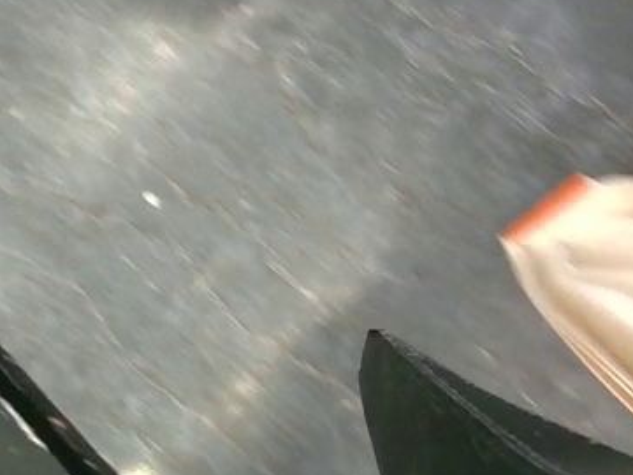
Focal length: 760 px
[request] Depth to the spot at column 203, row 451, please. [meters]
[reply] 0.455
[request] Depth to the spot at column 461, row 197, please. [meters]
[reply] 0.395
[request] Depth to the spot at column 81, row 312, please. [meters]
[reply] 0.452
[request] Depth to the spot at column 180, row 94, please. [meters]
[reply] 0.410
[request] Depth to the spot at column 586, row 13, please. [meters]
[reply] 0.367
[request] Depth to the spot at column 94, row 247, please. [meters]
[reply] 0.440
